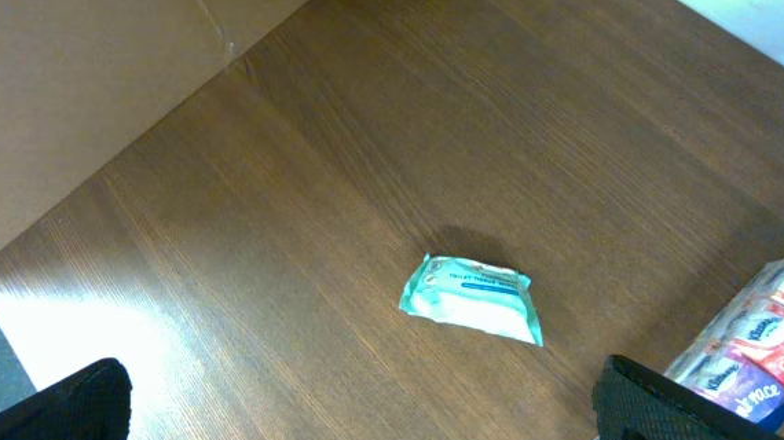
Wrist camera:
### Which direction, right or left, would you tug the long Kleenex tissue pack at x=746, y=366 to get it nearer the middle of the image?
Left

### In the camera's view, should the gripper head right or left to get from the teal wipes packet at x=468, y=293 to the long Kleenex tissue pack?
Right

